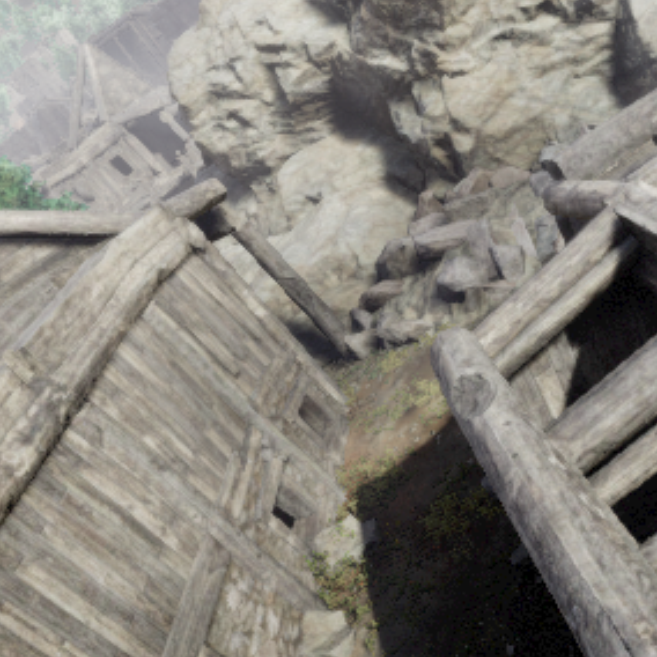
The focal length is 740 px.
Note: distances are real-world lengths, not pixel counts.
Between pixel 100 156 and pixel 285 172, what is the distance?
59.5 feet

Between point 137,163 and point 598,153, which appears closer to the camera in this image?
point 598,153

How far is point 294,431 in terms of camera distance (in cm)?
1222

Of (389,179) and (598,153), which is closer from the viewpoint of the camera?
(598,153)

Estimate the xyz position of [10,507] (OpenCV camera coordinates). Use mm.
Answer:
(-2945, 1738, 7262)

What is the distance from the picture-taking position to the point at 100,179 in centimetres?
3748

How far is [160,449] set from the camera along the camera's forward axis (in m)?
9.31

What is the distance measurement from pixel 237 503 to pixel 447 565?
2923 mm

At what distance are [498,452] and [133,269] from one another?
7155 mm

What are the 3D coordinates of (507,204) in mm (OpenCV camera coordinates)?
(3586, -2357, 14730)

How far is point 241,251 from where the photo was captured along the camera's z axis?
881 inches

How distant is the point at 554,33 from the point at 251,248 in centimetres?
784

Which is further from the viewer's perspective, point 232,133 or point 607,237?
point 232,133

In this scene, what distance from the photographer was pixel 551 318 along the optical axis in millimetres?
6825

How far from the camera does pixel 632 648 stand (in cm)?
320

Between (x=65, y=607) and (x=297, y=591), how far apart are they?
11.3 feet

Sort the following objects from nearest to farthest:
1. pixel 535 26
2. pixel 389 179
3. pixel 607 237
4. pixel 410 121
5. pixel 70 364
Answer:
1. pixel 607 237
2. pixel 70 364
3. pixel 535 26
4. pixel 410 121
5. pixel 389 179

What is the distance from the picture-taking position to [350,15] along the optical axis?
18996mm

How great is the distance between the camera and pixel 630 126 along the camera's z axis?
875 cm

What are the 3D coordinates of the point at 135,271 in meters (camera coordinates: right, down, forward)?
(-2.57, -0.68, 10.87)

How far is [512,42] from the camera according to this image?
53.8 ft

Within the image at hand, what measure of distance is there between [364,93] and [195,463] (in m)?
12.5

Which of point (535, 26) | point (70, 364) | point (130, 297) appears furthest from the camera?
point (535, 26)
